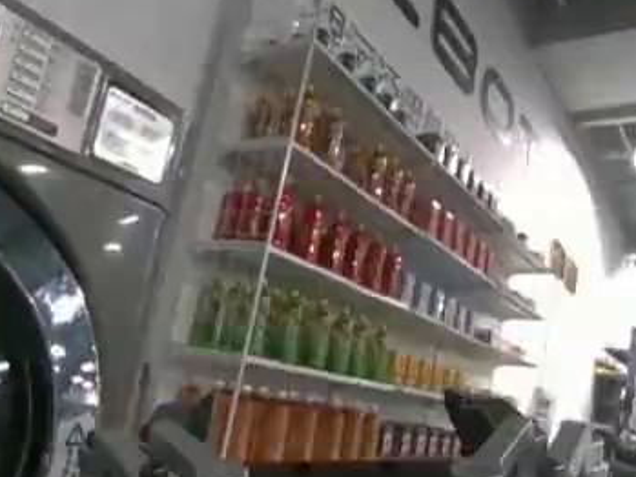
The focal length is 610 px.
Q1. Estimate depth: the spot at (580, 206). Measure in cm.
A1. about 616.5 cm

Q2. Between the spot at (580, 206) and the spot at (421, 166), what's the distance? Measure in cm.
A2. about 419.5 cm

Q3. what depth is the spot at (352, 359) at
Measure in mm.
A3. about 2383 mm

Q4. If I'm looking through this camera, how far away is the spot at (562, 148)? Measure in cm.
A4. about 561.8 cm

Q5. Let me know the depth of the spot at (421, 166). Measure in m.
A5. about 2.601 m

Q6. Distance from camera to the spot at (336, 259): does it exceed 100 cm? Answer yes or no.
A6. yes

